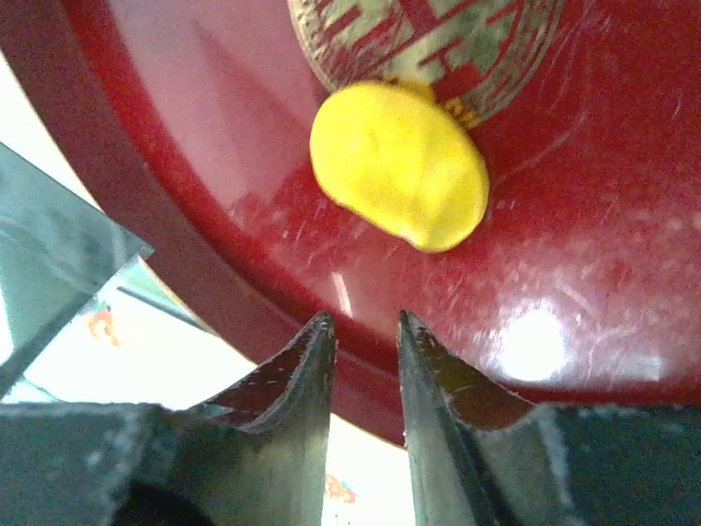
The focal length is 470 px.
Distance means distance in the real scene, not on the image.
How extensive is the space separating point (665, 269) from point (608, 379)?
0.144ft

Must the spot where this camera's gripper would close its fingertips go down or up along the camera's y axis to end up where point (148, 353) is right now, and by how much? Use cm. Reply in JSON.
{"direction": "down", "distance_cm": 4.4}

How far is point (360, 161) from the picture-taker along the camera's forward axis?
0.132 m

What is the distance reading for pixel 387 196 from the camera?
0.135 metres

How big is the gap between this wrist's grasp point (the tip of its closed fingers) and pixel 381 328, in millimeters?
36

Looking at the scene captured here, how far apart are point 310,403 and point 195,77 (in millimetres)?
127

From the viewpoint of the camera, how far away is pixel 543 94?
0.353 ft

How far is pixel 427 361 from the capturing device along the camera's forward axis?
9.9cm

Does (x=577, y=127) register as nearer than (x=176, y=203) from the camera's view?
Yes

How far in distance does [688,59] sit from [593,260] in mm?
52

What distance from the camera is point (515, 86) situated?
4.33 inches

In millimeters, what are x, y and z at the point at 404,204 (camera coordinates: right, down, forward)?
(16, -17, 134)

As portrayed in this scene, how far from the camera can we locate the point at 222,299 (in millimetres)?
208

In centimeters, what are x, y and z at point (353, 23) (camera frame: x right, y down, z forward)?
(0.1, -6.2, 12.3)

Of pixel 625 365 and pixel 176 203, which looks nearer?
pixel 625 365

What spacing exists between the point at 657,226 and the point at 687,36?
0.140 feet

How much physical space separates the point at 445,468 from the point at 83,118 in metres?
0.195

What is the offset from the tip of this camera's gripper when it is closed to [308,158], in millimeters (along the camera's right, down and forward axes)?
(-19, -52, 7)

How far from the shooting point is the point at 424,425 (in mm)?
80

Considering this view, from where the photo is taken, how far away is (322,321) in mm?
131

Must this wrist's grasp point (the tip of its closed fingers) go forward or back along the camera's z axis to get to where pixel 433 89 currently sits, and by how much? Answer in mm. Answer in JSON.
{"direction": "back", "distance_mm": 29}

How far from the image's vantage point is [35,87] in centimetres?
17.8

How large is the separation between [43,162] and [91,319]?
12.2cm

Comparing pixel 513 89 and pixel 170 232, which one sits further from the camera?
pixel 170 232

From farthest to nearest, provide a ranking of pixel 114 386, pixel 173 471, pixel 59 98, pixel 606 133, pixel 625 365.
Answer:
pixel 114 386 > pixel 59 98 > pixel 625 365 > pixel 606 133 > pixel 173 471

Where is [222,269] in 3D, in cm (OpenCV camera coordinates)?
(-5.7, 0.3, 21.2)

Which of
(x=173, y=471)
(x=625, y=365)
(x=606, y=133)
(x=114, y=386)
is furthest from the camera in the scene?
(x=114, y=386)
